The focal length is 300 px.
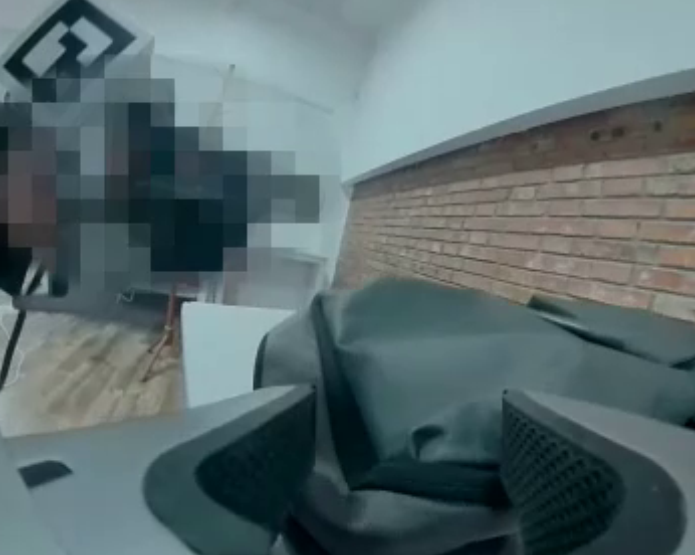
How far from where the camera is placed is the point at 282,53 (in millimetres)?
2528

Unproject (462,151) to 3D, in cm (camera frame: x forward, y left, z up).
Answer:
(139.5, -57.7, 64.2)

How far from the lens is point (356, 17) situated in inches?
100.60

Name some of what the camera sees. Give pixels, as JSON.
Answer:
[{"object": "backpack", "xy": [432, 368]}]

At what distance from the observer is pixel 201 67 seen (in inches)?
94.41

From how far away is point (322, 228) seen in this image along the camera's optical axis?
10.039ft

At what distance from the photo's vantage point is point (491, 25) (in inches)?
42.94

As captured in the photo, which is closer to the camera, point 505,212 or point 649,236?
point 649,236

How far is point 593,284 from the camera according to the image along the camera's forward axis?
67.2 cm

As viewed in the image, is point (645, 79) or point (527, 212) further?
point (527, 212)

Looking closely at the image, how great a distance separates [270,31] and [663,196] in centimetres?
331.2

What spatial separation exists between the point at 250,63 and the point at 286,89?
0.433 m

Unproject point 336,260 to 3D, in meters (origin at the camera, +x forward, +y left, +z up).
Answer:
(3.057, 0.113, 0.169)

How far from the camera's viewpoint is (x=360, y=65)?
2.723 metres

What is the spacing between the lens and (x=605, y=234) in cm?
65.2

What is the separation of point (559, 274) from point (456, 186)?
30.34 inches

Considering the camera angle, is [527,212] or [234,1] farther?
[234,1]

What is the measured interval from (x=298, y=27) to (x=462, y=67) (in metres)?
2.143
